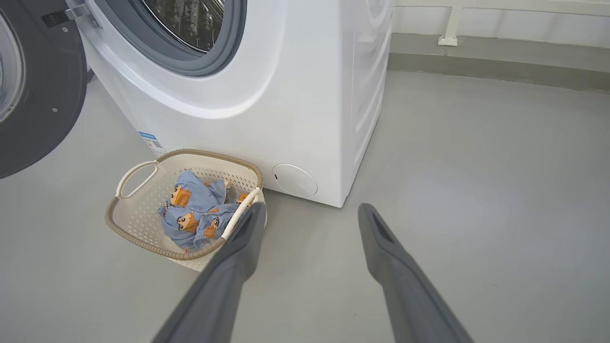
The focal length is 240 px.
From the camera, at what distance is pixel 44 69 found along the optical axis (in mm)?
381

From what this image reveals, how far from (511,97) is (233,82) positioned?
85.7cm

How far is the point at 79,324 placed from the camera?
41.3 cm

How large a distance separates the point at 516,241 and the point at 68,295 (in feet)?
2.92

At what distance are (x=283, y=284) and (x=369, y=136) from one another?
41.7 cm

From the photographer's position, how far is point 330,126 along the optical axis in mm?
350

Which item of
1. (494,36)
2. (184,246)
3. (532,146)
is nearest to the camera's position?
(184,246)

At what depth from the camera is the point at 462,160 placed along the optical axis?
57.6 centimetres

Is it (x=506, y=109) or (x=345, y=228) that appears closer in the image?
(x=345, y=228)

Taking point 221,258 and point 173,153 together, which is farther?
point 173,153

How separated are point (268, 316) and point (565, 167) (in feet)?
2.38

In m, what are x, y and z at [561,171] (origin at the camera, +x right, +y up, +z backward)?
(0.591, -0.006, -0.512)

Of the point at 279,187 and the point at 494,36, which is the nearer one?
the point at 279,187

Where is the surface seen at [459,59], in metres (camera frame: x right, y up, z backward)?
(0.560, 0.394, -0.828)

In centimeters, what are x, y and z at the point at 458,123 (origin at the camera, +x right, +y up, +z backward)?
(44.8, 13.3, -67.4)

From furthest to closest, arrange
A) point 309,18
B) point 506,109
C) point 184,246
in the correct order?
point 506,109 → point 184,246 → point 309,18

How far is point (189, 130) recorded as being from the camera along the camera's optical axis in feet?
1.69

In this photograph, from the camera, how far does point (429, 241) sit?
44.4 centimetres

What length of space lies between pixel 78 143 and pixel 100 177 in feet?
1.04

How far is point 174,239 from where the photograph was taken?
0.48 m

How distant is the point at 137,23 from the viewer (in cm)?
40.9

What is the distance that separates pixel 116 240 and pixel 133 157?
1.059 feet

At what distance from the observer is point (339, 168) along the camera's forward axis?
16.07 inches
